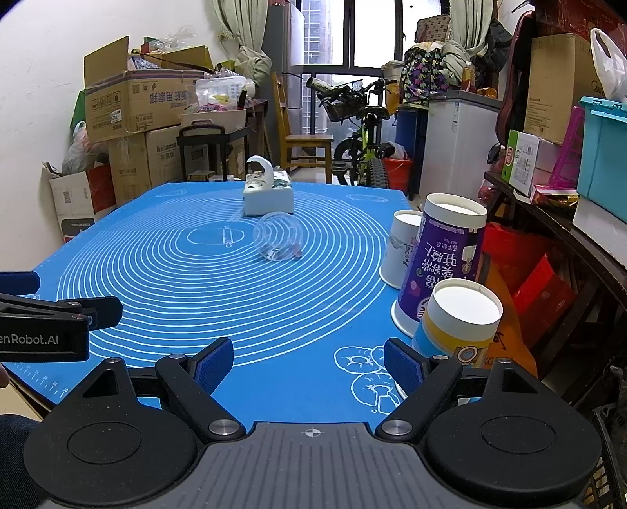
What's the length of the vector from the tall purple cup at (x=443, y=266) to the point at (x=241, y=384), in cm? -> 18.4 centimetres
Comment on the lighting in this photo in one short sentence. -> The room is brightly lit, with daylight coming in from the back.
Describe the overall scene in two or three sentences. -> A table covered with a blue mat marked with white concentric circles stands in a cluttered room, with a few upside-down paper cups along its right side. Black gripper jaws with blue tips reach in from the bottom of the view. Cardboard boxes, a shelf of belongings and a window fill the surroundings.
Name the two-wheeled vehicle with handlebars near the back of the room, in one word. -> Bicycle
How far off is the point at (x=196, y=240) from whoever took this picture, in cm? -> 42.6 centimetres
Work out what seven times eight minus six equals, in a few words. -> It equals fifty.
